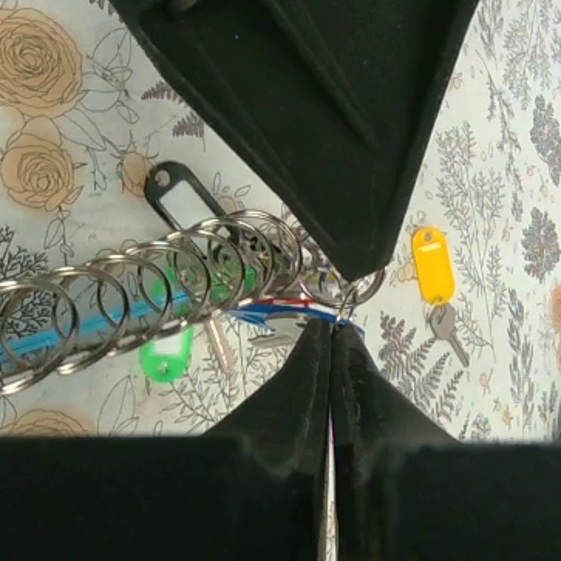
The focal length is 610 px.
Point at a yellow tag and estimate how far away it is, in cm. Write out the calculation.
Position in the image: (433, 269)
Edges: (425, 227), (440, 303)
Apparent size = √((440 - 425)² + (303 - 227)²) = 77 px
True size ≈ 4.7 cm
Distance = focal length × true size / apparent size = 610 × 4.7 / 77 = 37.2 cm
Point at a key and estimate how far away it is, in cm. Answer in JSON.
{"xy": [444, 316], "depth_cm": 38.4}
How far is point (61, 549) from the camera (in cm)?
3.1
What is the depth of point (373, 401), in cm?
9.4
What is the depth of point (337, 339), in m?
0.130
